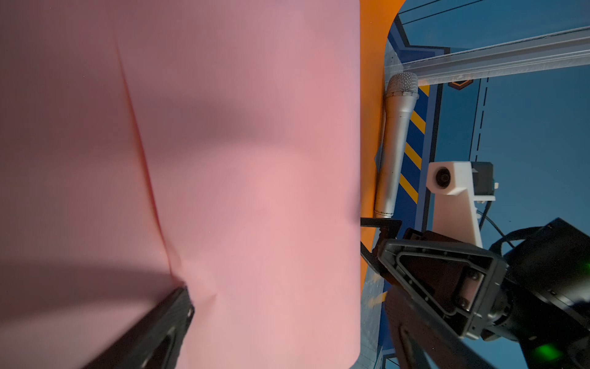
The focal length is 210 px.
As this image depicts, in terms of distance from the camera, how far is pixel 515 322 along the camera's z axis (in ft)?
0.62

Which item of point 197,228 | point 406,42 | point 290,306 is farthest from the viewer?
point 406,42

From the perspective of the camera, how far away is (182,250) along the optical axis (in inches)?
3.67

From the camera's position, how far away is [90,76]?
0.06 m

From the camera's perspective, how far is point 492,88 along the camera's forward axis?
428mm

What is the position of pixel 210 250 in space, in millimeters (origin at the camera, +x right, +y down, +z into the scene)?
(-39, 32, 103)

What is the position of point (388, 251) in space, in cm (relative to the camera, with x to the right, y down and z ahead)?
(7.8, 5.2, 16.2)

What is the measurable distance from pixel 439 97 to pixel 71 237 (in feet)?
2.05

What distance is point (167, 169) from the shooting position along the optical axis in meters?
0.09

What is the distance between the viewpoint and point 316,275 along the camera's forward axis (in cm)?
15.7

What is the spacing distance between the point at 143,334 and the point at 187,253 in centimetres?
3.2

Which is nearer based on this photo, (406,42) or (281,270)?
(281,270)

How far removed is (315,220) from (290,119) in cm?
6.8

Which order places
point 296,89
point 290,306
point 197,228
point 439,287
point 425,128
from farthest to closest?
1. point 425,128
2. point 439,287
3. point 290,306
4. point 296,89
5. point 197,228

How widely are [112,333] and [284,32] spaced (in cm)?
14.8

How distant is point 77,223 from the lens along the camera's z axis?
0.07m

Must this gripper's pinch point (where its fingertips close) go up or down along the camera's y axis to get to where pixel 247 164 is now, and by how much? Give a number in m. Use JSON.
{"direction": "up", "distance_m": 0.059}

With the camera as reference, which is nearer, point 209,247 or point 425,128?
point 209,247

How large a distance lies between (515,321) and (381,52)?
1.055ft

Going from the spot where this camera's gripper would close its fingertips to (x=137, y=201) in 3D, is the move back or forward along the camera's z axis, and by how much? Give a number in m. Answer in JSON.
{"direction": "back", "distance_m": 0.017}

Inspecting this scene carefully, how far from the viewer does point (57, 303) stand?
2.54 inches

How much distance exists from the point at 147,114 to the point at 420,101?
23.32 inches

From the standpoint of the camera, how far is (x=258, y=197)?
11.5 cm

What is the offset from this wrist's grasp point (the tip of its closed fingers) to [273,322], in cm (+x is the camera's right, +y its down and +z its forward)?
(-1.0, 3.7, 4.1)

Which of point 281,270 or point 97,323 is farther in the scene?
point 281,270

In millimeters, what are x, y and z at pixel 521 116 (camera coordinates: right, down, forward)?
(461, -121, 408)

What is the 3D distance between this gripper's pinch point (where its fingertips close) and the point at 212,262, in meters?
0.04
